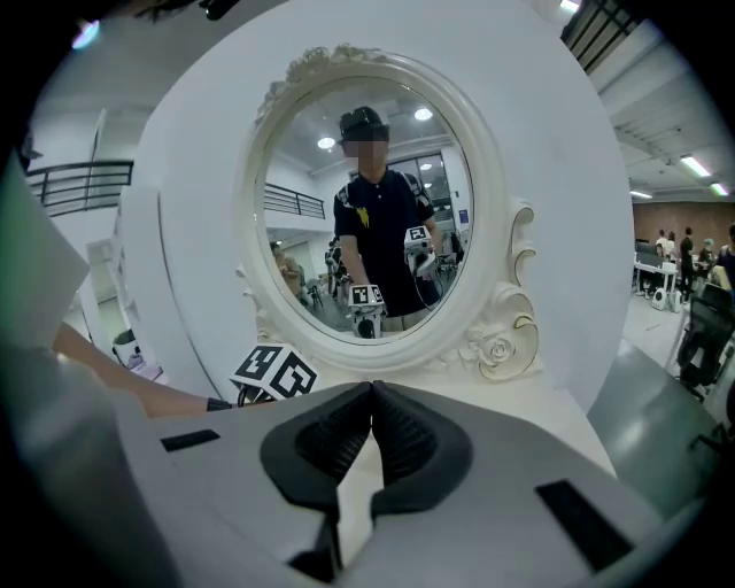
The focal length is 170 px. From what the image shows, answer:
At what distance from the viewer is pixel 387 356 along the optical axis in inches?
12.64

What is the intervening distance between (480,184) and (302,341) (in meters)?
0.451

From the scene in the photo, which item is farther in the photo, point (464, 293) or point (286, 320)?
point (286, 320)

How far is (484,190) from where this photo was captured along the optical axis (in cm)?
20.7

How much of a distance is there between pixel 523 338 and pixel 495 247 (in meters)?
0.168

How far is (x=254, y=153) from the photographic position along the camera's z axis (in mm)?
289

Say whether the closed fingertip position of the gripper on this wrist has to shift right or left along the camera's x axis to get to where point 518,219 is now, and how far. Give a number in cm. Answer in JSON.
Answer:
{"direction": "right", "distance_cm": 22.5}

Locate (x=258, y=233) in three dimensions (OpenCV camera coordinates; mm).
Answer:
(-277, -153, 372)

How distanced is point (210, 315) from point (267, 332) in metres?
0.451

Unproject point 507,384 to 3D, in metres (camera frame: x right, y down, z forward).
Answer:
(0.274, 0.179, 0.274)

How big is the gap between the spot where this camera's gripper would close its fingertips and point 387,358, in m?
0.229

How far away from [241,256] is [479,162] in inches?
20.42

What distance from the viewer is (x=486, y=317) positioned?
0.257 meters

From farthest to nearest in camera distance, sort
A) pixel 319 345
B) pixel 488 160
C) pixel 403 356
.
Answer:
1. pixel 319 345
2. pixel 403 356
3. pixel 488 160

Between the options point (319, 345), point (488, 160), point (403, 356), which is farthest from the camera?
point (319, 345)

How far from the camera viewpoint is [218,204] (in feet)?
1.249

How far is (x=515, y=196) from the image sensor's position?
19.0cm

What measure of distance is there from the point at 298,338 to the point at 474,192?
1.455 ft

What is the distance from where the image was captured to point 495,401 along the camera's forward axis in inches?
9.84

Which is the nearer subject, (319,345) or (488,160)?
(488,160)

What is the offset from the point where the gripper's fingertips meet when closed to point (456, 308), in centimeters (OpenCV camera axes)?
(14.5, -3.2, 15.8)

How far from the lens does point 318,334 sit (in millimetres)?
383

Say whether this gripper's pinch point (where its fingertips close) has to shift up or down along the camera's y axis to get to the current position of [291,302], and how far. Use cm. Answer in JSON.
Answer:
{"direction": "up", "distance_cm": 3.6}

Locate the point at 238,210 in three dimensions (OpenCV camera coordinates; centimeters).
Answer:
(-31.9, -20.4, 33.2)

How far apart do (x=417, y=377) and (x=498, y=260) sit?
26.8 centimetres

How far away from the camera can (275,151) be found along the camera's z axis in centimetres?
31.4
